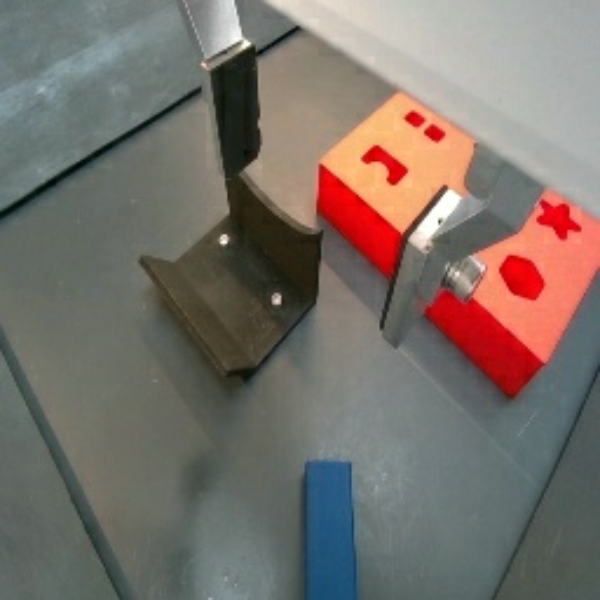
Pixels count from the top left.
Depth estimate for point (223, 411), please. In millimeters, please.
298

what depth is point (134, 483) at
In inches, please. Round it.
11

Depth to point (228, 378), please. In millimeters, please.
311

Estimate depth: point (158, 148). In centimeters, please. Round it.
44

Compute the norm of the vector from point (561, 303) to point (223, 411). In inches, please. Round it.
11

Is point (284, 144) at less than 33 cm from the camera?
no

